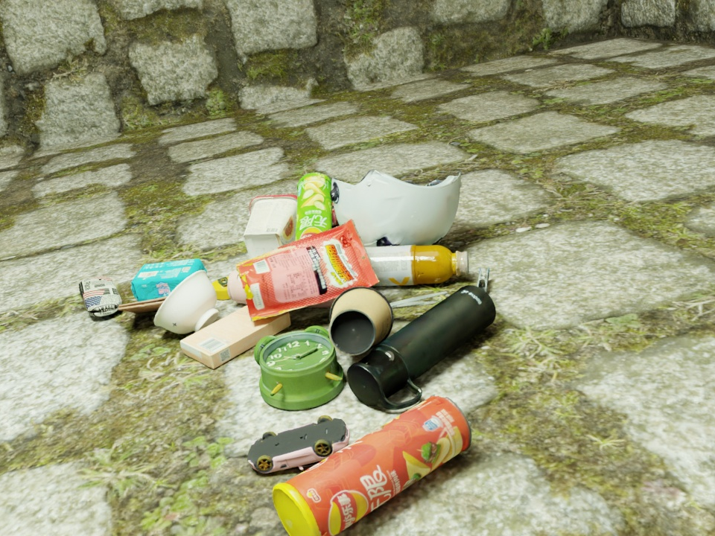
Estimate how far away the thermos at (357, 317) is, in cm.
93.9
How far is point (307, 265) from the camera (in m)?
1.036
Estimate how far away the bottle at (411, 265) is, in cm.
115.0
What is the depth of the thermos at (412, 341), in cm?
91.8
